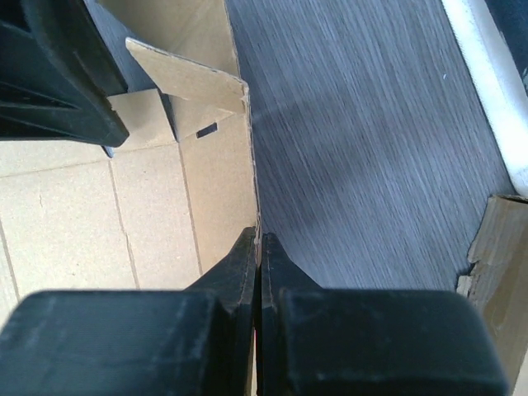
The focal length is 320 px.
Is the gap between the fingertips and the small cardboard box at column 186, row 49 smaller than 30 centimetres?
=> Yes
